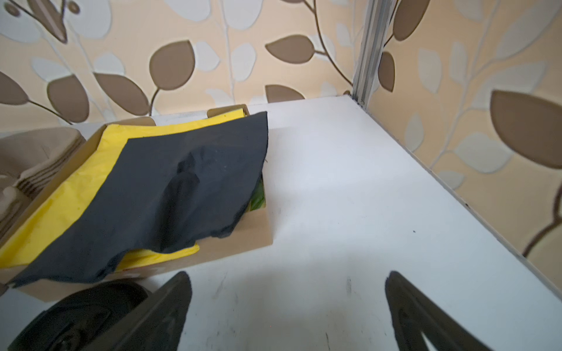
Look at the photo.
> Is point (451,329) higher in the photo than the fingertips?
No
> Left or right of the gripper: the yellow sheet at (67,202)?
Left
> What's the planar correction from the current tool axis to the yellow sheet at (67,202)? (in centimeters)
21.2 cm to the left / 2.5 cm down
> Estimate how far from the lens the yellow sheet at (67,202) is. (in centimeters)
19.1 cm
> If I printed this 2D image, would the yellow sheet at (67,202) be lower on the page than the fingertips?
No
